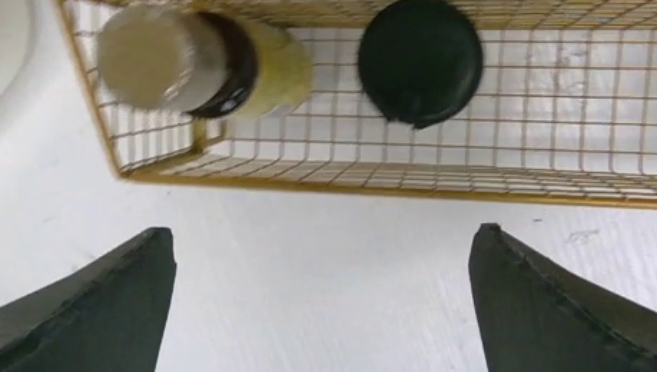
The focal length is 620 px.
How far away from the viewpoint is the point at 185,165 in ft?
0.993

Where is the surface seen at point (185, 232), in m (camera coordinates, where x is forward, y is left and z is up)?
(0.380, 0.088, -0.028)

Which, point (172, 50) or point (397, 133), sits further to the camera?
point (397, 133)

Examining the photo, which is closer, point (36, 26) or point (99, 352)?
point (99, 352)

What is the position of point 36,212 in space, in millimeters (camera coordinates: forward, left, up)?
(398, 189, -17)

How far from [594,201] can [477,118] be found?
125 millimetres

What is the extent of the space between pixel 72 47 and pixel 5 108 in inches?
8.28

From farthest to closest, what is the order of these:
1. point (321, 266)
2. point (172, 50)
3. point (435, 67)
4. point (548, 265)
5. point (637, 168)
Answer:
point (321, 266), point (637, 168), point (435, 67), point (172, 50), point (548, 265)

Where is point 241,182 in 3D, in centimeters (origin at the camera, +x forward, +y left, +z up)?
(24.4, 3.4, 0.2)

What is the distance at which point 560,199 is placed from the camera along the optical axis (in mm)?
218

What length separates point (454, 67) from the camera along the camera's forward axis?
0.187 metres

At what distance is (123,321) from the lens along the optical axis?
0.112 meters

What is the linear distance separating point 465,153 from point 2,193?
0.296 meters

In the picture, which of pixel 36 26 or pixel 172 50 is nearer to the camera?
pixel 172 50

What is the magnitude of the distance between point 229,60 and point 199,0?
1.19 inches

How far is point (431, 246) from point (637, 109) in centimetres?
13.0

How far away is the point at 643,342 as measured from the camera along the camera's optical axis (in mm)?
80

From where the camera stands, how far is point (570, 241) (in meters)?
0.336

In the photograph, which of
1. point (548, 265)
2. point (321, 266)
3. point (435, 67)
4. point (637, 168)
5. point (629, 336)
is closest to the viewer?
point (629, 336)

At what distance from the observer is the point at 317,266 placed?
1.205 ft

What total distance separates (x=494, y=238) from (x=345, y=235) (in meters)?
0.229

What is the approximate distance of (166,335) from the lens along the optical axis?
1.297 feet

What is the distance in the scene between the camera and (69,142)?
385 mm
